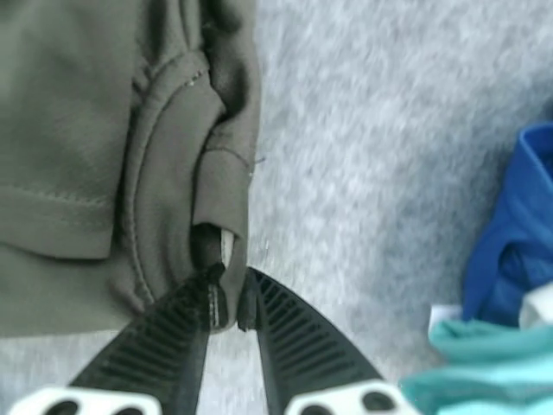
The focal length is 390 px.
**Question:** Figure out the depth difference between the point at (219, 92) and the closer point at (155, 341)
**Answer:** 1.4 inches

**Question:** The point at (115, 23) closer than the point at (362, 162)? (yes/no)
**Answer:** yes

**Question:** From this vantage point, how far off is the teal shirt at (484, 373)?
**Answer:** 4.9 inches

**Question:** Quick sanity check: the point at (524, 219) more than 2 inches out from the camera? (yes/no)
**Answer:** yes

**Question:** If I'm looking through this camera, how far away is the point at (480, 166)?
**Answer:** 5.9 inches

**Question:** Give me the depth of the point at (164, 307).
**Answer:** 4.0 inches

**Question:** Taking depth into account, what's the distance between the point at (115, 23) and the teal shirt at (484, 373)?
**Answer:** 6.1 inches

